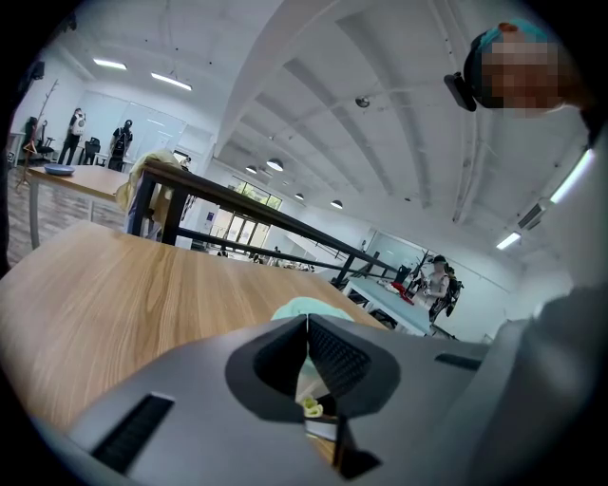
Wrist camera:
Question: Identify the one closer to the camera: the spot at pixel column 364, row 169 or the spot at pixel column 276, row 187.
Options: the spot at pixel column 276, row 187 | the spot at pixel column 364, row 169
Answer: the spot at pixel column 364, row 169

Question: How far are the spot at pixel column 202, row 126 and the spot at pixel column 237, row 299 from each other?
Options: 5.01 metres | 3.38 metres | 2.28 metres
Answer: 5.01 metres

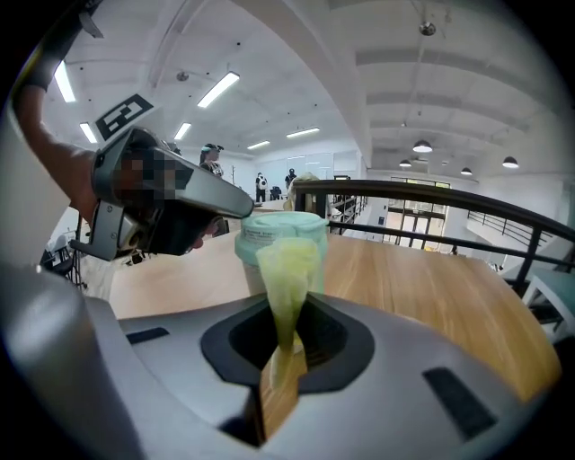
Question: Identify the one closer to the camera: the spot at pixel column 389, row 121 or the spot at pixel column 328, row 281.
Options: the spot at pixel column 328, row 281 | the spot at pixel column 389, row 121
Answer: the spot at pixel column 328, row 281

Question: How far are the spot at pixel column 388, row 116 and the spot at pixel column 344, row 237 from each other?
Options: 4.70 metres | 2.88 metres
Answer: 4.70 metres

